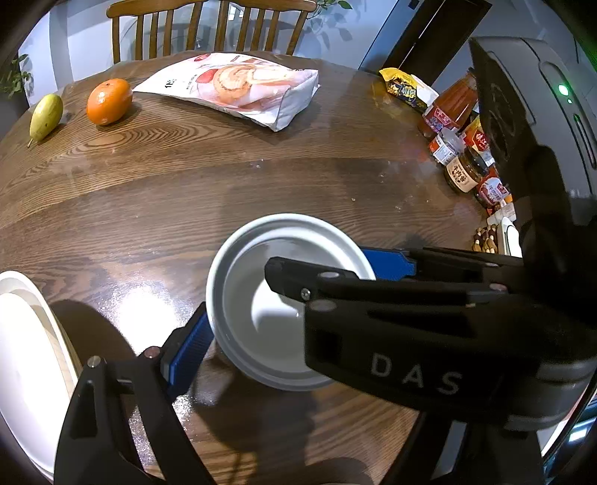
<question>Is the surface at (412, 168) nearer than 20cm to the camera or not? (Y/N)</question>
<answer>N.</answer>
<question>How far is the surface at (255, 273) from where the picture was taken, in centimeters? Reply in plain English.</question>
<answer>The depth of the surface at (255, 273) is 13.2cm.</answer>
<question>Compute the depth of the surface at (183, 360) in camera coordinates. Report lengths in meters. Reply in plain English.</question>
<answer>From the viewpoint of this photo, the surface at (183, 360) is 0.069m away.</answer>
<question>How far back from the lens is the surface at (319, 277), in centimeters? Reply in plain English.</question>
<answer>The camera sees the surface at (319, 277) at a depth of 8.0cm.</answer>
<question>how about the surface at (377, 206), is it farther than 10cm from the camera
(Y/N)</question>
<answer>Y.</answer>
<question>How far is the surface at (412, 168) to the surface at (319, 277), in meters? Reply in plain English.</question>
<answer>The vector from the surface at (412, 168) to the surface at (319, 277) has a length of 0.289m.</answer>
